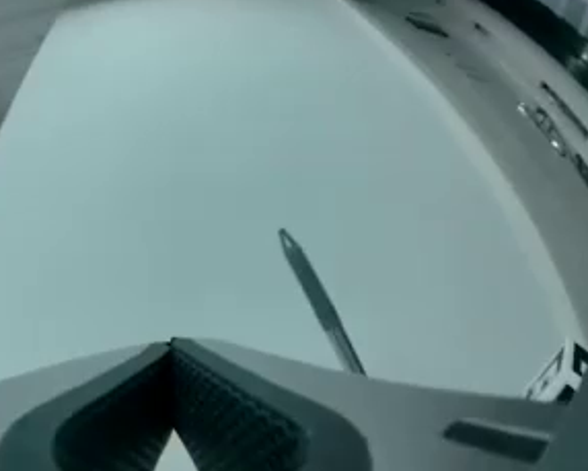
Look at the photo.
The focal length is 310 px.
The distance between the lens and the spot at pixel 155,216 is 598 mm.
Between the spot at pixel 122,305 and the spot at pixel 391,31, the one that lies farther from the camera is the spot at pixel 391,31.
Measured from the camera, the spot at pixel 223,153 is 722 mm away.
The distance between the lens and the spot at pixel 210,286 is 558 mm.
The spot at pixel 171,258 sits 565 mm from the camera.
